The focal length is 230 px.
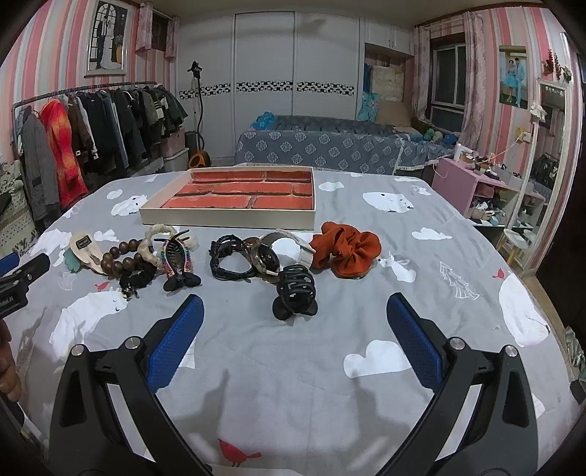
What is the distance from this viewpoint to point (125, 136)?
4.791 feet

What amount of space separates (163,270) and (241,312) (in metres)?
0.129

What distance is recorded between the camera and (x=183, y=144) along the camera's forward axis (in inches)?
114.48

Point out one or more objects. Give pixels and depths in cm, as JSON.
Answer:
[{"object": "bed cover", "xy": [293, 385], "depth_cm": 15.8}, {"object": "watch", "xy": [262, 255], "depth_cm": 27.7}, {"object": "orange scrunchie", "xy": [346, 249], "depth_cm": 26.3}, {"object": "pink shelf", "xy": [483, 187], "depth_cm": 132.5}]

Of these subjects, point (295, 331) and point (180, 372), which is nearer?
point (180, 372)

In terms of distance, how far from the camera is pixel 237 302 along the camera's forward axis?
23.8 cm

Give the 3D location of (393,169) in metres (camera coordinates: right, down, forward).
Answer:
(0.834, -0.528, 1.690)

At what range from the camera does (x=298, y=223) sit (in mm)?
361

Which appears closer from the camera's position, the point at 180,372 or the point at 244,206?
the point at 180,372

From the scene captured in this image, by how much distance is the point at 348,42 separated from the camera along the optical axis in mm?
2547

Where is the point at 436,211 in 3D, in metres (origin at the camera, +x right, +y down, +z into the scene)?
(0.314, -0.047, 0.420)

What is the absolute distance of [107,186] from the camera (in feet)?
1.864

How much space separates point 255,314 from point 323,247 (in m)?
0.111

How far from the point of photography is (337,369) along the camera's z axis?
0.169 metres

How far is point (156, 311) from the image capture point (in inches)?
8.52

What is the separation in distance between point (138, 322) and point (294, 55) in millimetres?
3811

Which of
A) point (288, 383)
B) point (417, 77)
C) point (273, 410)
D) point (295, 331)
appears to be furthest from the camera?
point (417, 77)

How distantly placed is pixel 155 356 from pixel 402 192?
1.854 ft
